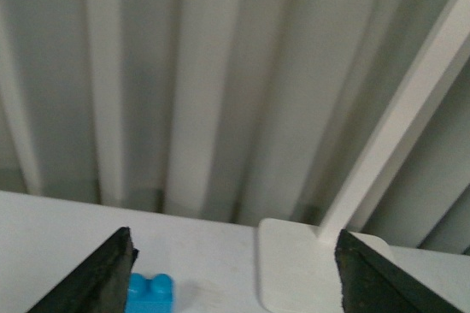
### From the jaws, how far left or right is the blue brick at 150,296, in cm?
left by 6.5 cm

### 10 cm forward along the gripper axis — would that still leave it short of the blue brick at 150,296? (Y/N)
Y

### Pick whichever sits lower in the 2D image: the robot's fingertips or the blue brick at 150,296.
the blue brick at 150,296

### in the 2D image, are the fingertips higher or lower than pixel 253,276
higher

